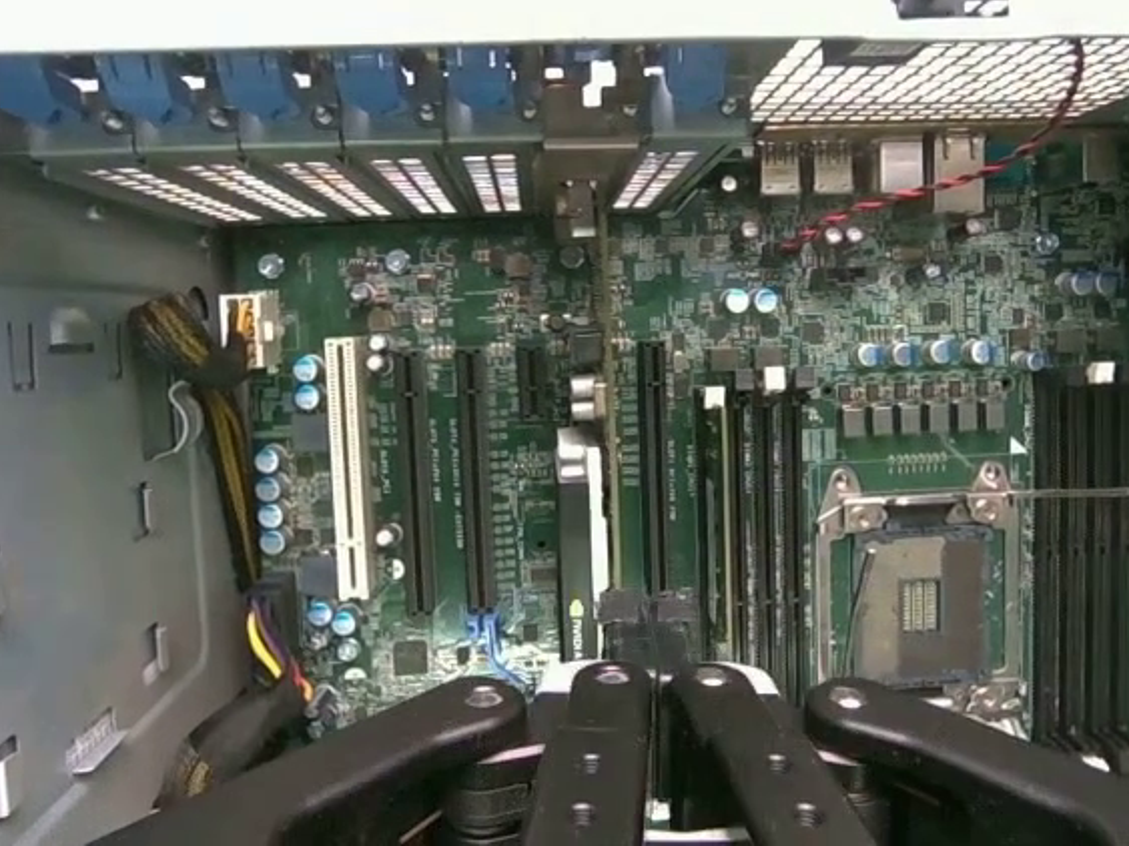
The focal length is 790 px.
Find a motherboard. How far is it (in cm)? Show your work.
Pixel: (706, 430)
Opposite edges: (255, 447), (1035, 437)
Size in pixels = √((1035 − 255)² + (447 − 437)²) = 780 px
Real size ≈ 27.6 cm
Distance = focal length × real size / size in pixels = 790 × 27.6 / 780 = 28.0 cm
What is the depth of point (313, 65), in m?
0.151
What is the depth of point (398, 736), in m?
0.092
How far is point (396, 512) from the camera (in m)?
0.270
